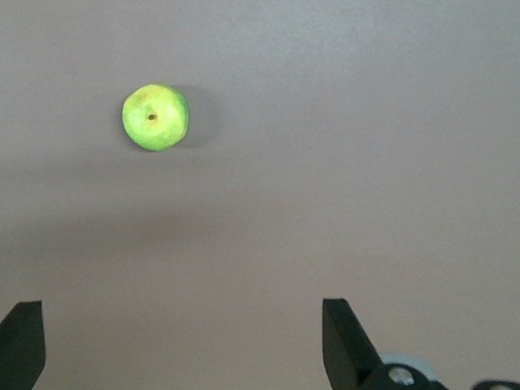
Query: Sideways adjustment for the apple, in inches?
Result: 2.3 inches to the left
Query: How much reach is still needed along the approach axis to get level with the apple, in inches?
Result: about 15.5 inches
